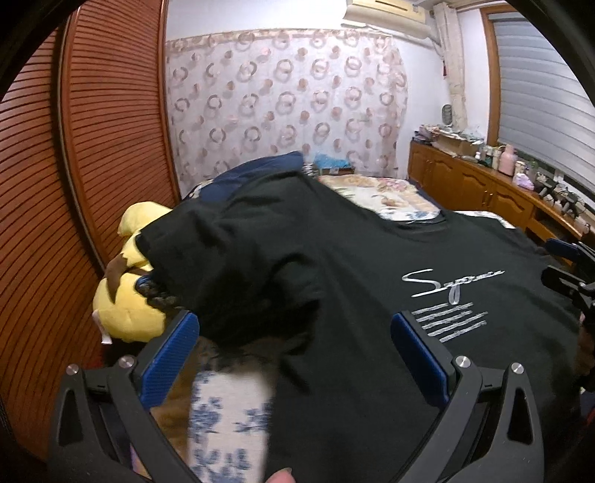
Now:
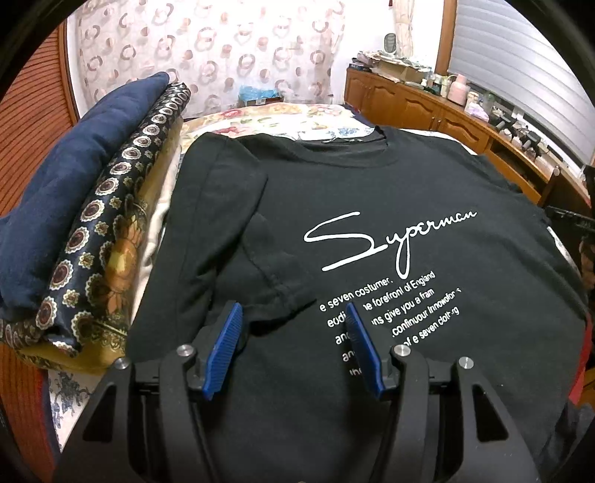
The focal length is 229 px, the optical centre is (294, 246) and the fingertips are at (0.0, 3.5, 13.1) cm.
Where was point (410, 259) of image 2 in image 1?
[457, 296]
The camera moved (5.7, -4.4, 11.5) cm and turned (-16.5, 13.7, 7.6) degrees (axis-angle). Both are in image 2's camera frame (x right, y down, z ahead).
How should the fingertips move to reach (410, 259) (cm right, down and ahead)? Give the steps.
Match in image 1: (457, 296)
Lens distortion: too large to triangulate
Depth by eye ≈ 15.3 cm
Right of the camera ≈ 8.5 cm
Down from the camera ≈ 1.0 cm
From the fingertips = (right, down, depth) − fingertips = (8.5, 1.0, 15.3) − (0.0, 3.5, 13.1) = (8.5, -2.5, 2.2) cm
Would closing now pinch that exact spot? no
